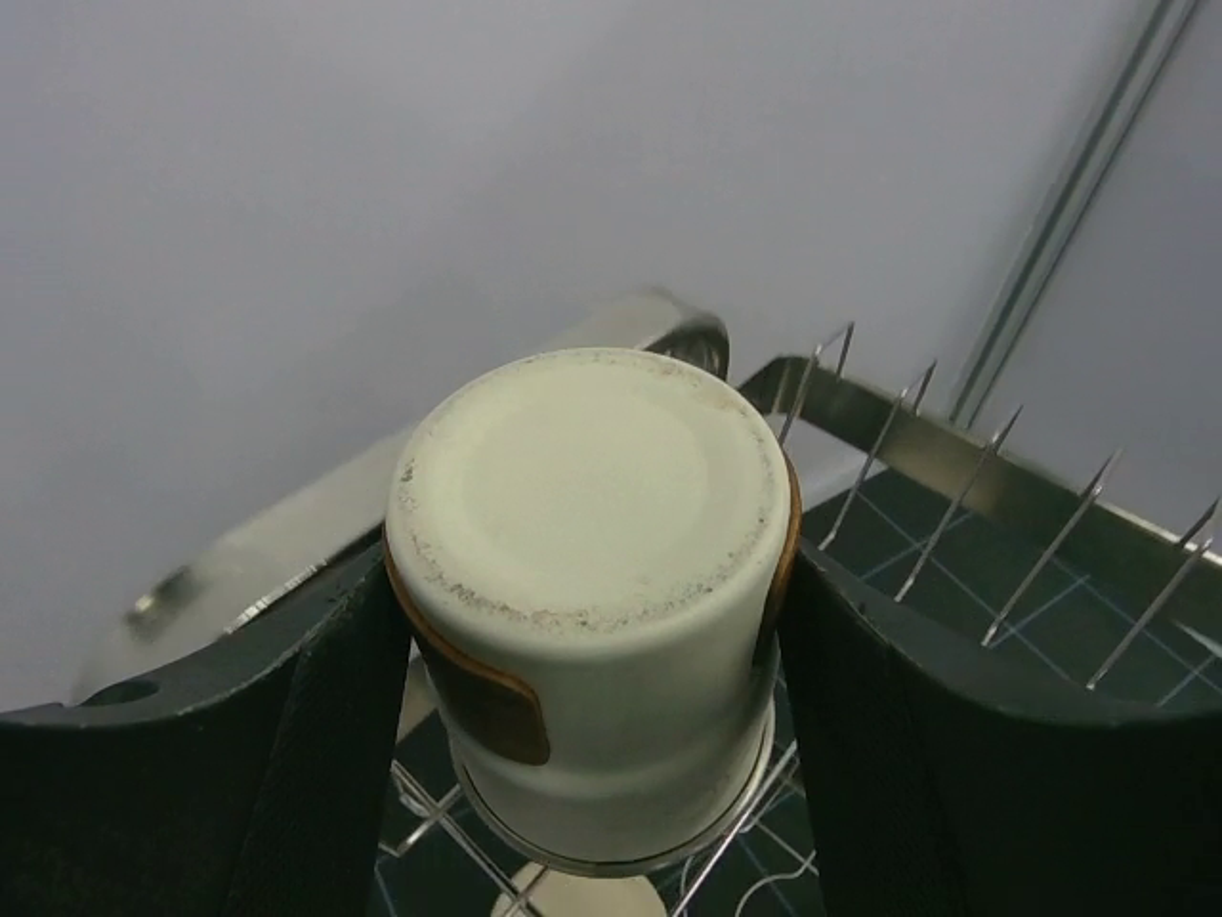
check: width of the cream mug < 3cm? no
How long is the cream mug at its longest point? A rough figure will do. 10cm or so.
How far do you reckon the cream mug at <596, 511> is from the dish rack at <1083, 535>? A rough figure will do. Around 20cm.
